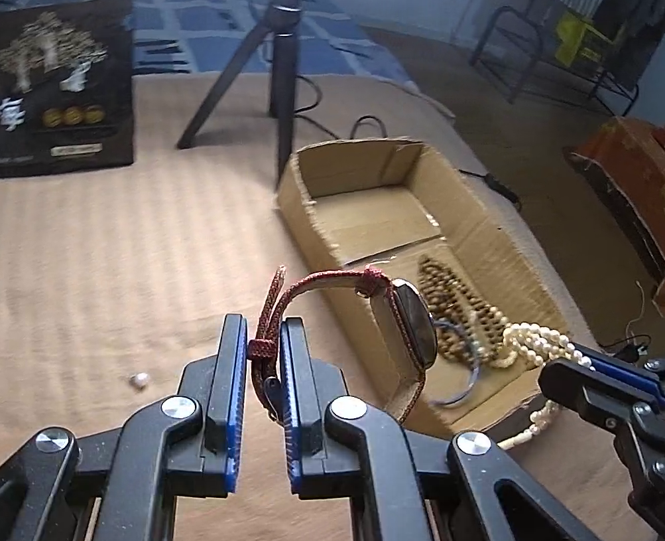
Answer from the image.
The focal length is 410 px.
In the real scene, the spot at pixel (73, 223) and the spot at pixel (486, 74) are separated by 205 cm, point to point.
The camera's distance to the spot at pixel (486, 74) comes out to 181 cm.
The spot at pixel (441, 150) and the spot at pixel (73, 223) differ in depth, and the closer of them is the spot at pixel (73, 223).
